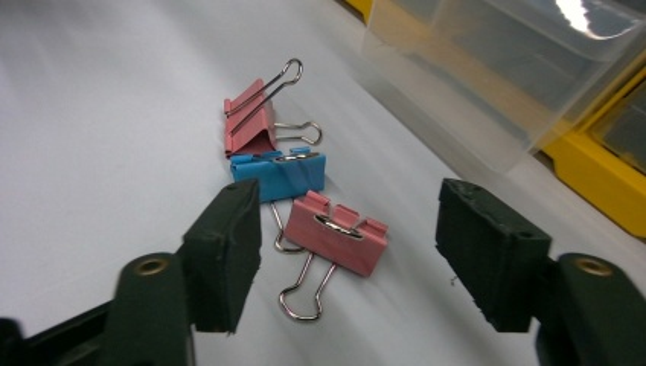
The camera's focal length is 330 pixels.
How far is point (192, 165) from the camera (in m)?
0.166
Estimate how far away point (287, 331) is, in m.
0.125
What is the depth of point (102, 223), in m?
0.140
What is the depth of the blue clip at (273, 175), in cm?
15.0
